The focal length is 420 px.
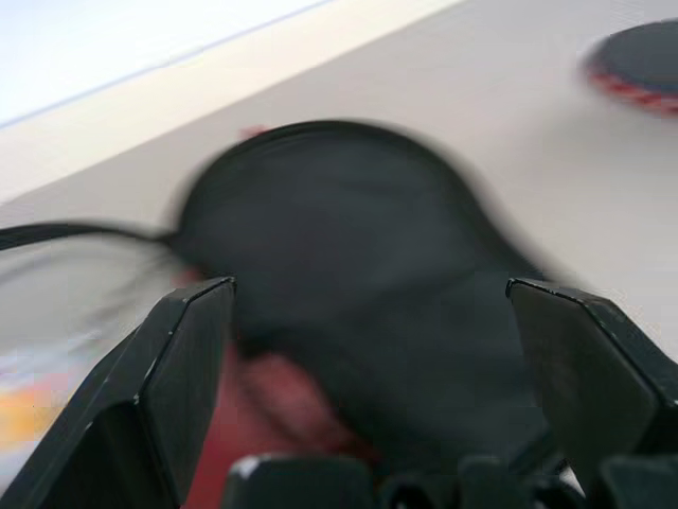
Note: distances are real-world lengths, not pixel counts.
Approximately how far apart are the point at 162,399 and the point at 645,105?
349 millimetres

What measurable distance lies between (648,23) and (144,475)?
0.497 meters

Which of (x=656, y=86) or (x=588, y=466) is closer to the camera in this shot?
(x=588, y=466)

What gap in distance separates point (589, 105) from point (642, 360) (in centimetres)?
29.5

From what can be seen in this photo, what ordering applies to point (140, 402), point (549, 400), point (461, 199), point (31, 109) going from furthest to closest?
point (31, 109) → point (461, 199) → point (549, 400) → point (140, 402)

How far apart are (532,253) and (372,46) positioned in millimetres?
325

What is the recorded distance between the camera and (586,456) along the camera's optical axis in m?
0.072

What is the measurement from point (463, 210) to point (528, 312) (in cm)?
14.9

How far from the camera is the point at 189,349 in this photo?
0.072 metres

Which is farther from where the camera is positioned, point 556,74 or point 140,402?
point 556,74

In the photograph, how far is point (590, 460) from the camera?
7.1 cm

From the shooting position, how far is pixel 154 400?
60 millimetres

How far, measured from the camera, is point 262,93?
39.8 cm

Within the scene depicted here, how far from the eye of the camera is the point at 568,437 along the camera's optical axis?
77 mm

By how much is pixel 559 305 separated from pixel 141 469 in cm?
7.9

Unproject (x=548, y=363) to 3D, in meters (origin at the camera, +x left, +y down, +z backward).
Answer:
(-0.044, 0.022, -0.086)

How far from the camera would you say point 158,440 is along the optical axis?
62 mm

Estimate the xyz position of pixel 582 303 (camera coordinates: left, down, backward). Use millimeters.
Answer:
(-45, 9, -76)

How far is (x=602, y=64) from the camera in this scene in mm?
333

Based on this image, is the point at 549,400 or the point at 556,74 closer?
the point at 549,400

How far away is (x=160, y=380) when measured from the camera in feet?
0.204

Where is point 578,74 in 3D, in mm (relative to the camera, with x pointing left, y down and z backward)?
(-192, -144, -328)

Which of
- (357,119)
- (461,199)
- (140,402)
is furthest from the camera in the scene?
(357,119)
